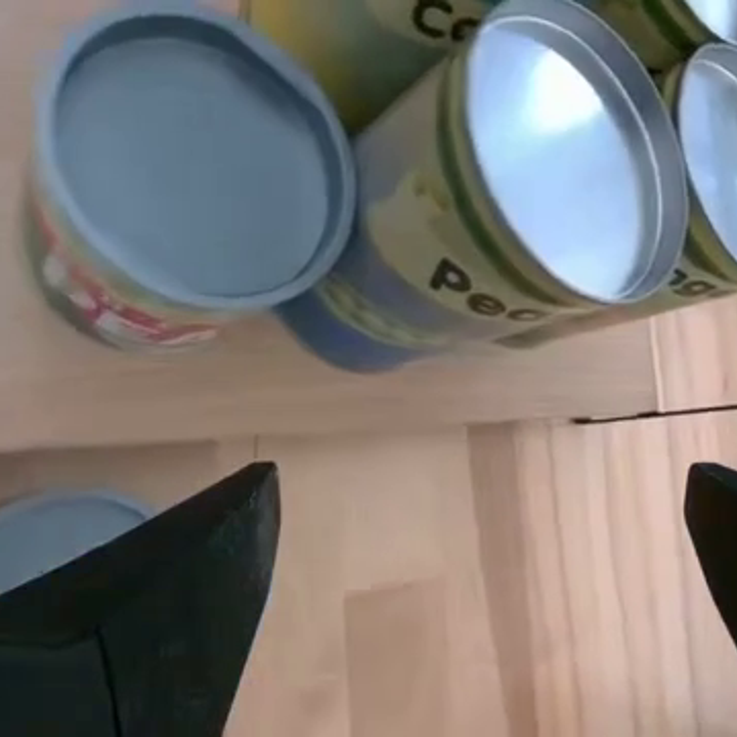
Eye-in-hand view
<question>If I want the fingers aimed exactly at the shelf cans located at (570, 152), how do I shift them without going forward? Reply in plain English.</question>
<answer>To line the gripper up with the shelf cans located at (570, 152), it should move 0.019 m right and 0.050 m up.</answer>
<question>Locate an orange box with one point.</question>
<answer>I can't tell, because I don't see any orange box.</answer>
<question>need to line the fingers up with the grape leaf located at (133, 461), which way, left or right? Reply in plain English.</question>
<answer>I can't spot any grape leaf.</answer>
